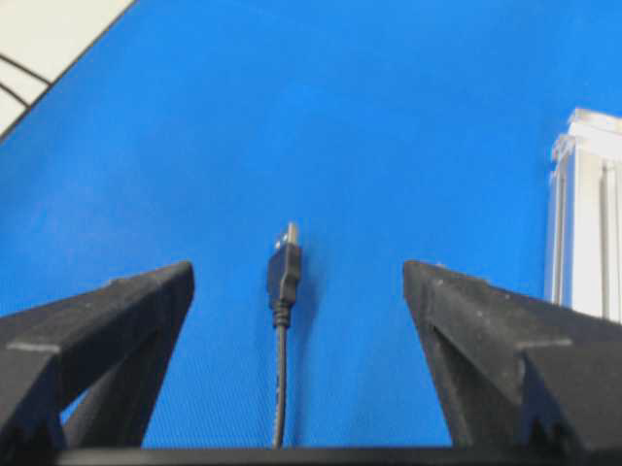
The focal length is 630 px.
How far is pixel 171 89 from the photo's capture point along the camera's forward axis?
12.95 inches

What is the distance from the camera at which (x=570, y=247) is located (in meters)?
0.257

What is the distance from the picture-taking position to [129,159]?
297 millimetres

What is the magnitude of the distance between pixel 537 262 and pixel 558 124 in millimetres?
100

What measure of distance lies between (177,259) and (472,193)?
144mm

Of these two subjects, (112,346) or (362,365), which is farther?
(362,365)

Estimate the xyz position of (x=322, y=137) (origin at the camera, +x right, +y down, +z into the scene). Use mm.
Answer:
(8, -53, 319)

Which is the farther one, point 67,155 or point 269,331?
point 67,155

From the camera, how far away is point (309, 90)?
13.36 inches

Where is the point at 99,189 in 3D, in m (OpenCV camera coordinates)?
(-0.093, -0.023, 0.284)

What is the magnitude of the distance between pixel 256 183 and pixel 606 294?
0.157 m

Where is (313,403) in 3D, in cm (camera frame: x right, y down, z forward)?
(0.2, 6.0, 23.3)

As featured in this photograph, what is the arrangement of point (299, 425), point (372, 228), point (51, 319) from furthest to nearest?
point (372, 228) → point (299, 425) → point (51, 319)

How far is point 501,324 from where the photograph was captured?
0.097 m

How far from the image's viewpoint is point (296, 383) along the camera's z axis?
23.7 cm

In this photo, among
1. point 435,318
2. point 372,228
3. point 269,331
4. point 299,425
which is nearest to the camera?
point 435,318

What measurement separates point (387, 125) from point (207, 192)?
103 mm

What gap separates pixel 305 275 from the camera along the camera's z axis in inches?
10.51

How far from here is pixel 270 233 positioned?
278 millimetres

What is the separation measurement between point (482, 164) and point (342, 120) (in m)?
0.074

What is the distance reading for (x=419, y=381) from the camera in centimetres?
24.3

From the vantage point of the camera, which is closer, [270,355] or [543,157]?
[270,355]

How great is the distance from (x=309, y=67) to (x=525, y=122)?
122mm
